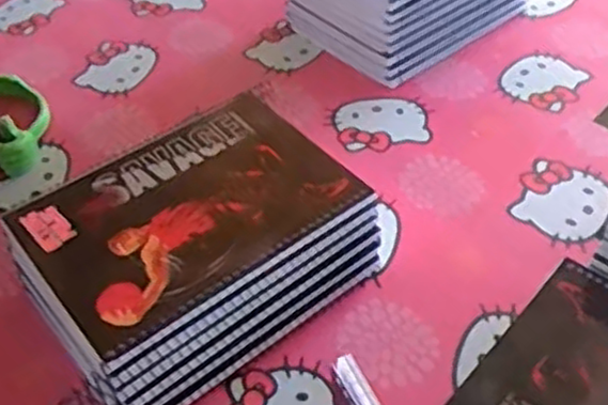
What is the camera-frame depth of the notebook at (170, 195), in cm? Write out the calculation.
Edges: (44, 315), (330, 155)
Actual size across the line of sight ≈ 21.5 cm
Size in pixels = sqrt((330 - 44)^2 + (315 - 155)^2) = 328 px
Focal length ≈ 760 px
Depth = focal length * actual size / size in pixels = 760 * 21.5 / 328 = 49.8 cm
